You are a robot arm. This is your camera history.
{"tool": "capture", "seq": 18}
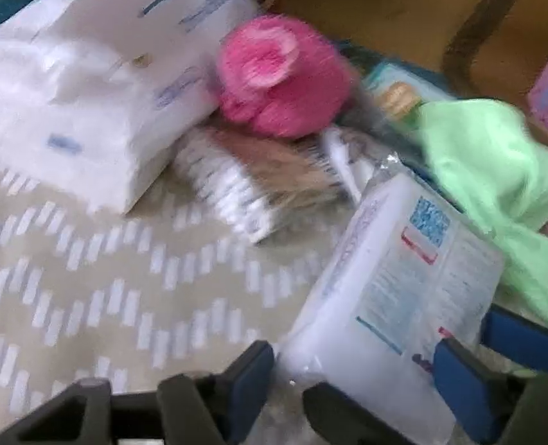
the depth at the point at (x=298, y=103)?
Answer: 219mm
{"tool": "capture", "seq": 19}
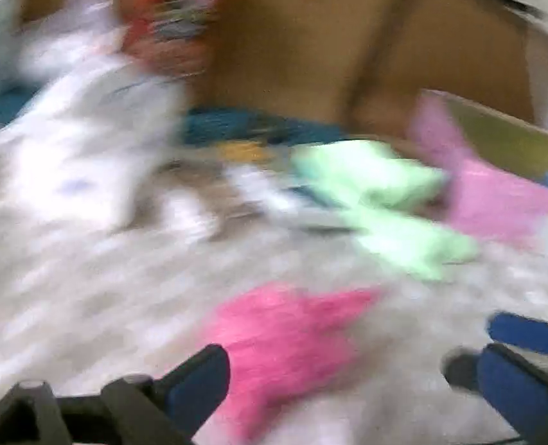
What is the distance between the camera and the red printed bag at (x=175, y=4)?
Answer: 472mm
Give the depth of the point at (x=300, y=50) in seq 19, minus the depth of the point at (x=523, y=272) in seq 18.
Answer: 419mm
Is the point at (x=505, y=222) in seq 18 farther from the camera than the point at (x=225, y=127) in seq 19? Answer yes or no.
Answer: no
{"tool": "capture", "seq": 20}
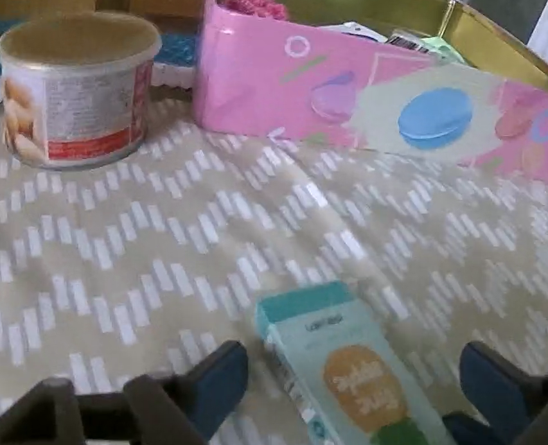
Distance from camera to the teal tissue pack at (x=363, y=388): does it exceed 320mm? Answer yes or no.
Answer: no
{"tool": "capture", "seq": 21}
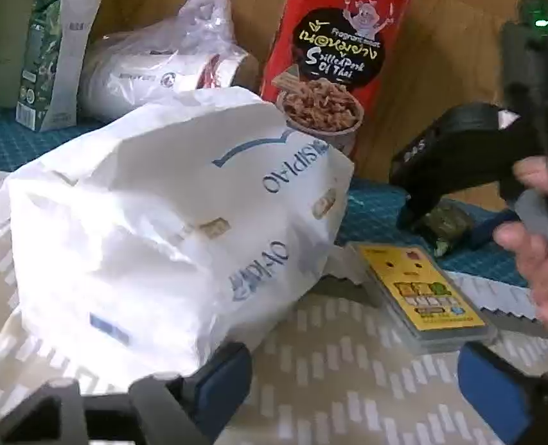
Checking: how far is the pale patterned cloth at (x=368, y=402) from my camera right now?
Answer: 177mm
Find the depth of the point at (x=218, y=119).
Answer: 195mm
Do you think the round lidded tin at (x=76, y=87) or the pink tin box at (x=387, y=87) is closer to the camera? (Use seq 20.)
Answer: the round lidded tin
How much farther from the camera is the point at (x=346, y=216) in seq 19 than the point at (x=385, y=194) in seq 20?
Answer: 108mm
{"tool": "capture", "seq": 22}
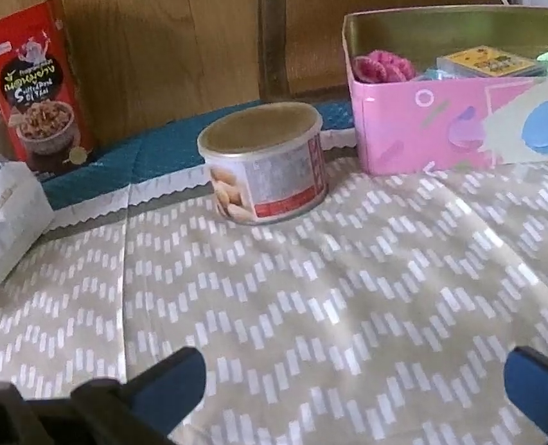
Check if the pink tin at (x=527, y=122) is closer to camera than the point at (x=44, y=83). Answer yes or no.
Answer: yes
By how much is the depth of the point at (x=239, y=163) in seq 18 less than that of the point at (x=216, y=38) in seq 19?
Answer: 396mm
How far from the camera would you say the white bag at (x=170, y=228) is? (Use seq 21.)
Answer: 132mm
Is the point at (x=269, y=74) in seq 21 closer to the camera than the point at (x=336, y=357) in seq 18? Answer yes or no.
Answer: no
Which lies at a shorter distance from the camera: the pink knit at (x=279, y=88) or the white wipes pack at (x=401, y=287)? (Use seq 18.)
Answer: the white wipes pack
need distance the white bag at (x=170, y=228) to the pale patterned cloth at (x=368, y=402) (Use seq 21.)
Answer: 105mm
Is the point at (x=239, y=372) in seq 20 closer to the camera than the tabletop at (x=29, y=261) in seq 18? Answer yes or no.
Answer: yes
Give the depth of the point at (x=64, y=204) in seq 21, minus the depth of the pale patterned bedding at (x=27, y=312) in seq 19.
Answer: -103mm
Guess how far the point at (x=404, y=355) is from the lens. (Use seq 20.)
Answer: 175mm
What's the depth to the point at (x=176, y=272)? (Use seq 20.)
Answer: 182mm
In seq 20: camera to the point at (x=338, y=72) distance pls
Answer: 254mm
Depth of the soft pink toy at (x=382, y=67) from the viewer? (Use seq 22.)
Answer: 407mm
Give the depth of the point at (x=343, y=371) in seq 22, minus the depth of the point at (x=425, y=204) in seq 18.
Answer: 33mm
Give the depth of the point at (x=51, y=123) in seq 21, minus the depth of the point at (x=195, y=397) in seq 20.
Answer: 260mm
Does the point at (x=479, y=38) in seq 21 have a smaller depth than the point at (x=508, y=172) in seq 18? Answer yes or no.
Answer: no
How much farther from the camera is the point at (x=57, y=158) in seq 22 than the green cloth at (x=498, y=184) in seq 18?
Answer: 252mm
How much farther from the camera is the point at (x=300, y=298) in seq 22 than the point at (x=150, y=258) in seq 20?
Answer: 67mm
